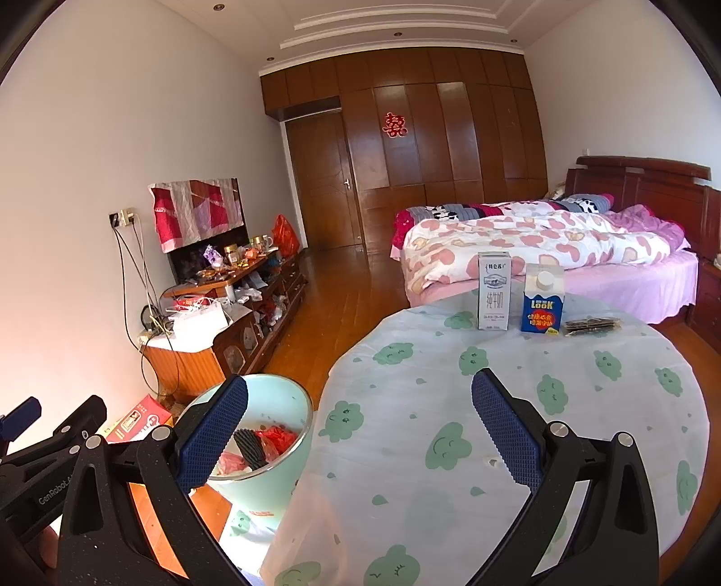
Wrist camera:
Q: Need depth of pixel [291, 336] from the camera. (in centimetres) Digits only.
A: 181.6
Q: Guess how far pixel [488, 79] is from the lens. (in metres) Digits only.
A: 2.566
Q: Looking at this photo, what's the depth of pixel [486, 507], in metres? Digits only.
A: 0.173
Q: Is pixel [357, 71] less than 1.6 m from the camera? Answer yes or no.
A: No
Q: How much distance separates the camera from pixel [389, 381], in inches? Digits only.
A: 14.5
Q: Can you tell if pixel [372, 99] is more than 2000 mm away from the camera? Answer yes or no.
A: Yes
